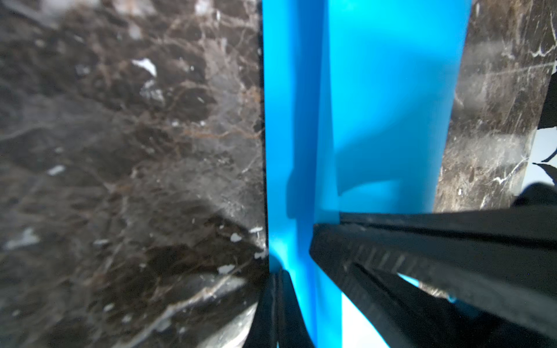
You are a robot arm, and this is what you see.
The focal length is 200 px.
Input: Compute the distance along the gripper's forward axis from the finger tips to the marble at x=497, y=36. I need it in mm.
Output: 141
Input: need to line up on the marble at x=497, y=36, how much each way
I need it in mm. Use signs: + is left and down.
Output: (-199, -108)
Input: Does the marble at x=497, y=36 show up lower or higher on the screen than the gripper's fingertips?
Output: higher
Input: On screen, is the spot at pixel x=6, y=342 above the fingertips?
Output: no
